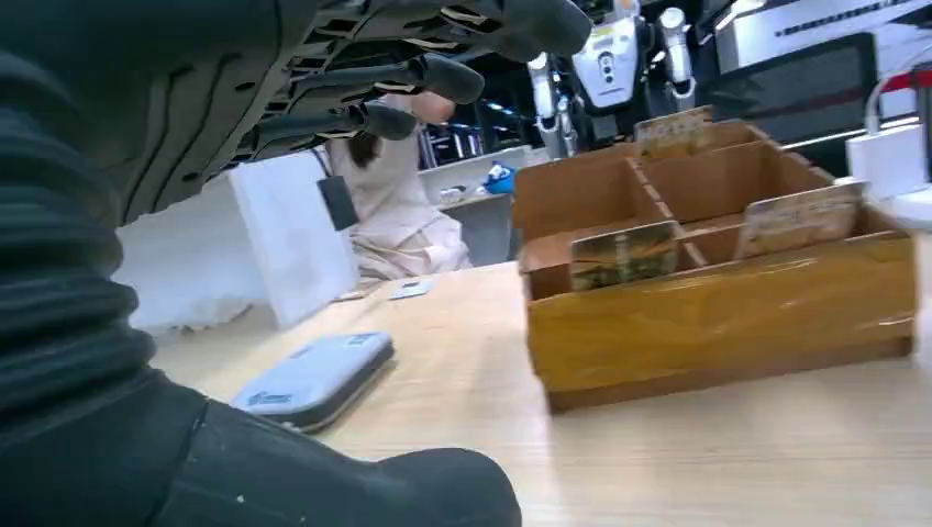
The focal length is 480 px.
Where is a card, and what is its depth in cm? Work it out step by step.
Pixel: (629, 255)
Endpoints: (570, 267), (676, 246)
Apparent size = √((676 - 570)² + (267 - 246)²) = 108 px
Physical size ≈ 5.7 cm
Distance from the camera = focal length · physical size / apparent size = 480 · 5.7 / 108 = 25.3 cm
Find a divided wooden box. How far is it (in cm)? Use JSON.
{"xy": [807, 307], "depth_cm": 25.9}
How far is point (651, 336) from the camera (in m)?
0.269
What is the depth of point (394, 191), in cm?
111.6
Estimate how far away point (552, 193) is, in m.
0.402
